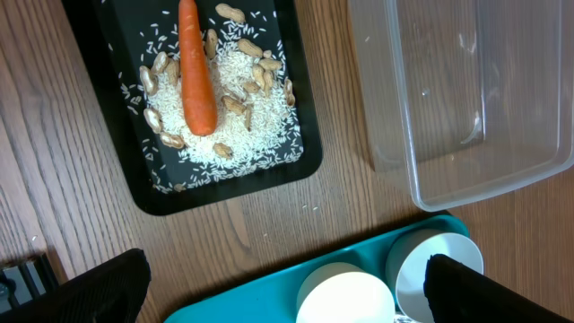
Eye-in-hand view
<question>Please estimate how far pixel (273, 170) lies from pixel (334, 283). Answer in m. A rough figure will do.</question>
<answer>0.14 m</answer>
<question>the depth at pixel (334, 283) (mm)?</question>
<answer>315 mm</answer>
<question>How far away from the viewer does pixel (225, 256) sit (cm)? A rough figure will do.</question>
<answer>34 cm</answer>
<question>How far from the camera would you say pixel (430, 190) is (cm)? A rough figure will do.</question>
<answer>31 cm</answer>
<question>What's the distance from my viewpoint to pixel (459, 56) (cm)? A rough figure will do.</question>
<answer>35 cm</answer>
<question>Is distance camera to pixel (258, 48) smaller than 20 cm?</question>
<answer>no</answer>
